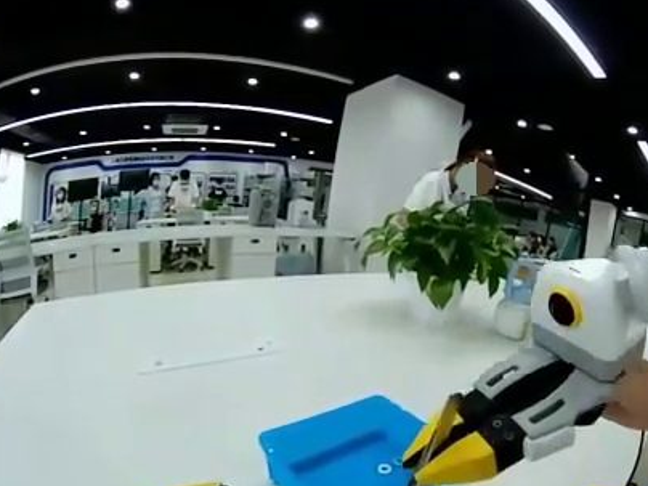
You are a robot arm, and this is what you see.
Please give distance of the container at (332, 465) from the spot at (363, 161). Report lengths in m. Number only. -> 3.20
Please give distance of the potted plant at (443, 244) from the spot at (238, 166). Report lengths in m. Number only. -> 5.64
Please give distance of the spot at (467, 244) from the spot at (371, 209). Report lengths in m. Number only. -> 2.42
